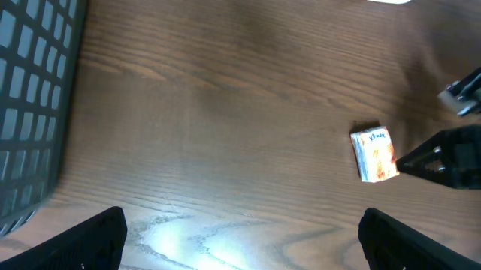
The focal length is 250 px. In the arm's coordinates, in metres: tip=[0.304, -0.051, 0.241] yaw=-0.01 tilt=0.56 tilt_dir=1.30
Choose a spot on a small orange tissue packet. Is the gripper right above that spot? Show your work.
Small orange tissue packet: at (371, 141)
Going straight down, the gripper lands at: (212, 174)
Offset right in the picture ≈ 0.221 m
Offset up in the picture ≈ 0.047 m
Picture right, in the arm's axes = (cos(yaw), sin(yaw)) = (cos(-0.01), sin(-0.01)) = (1.000, -0.010)
Picture up, in the arm's axes = (-sin(yaw), cos(yaw)) = (0.010, 1.000)
Move = offset right × picture right + offset up × picture up = 0.221 × (1.000, -0.010) + 0.047 × (0.010, 1.000) = (0.221, 0.045) m
Goal = tip + move = (0.304, -0.051) + (0.221, 0.045) = (0.525, -0.006) m
Distance to move = √(0.221² + 0.045²) = 0.226 m
Lined up (within 0.02 m)? 0.226 ≥ 0.02, so no
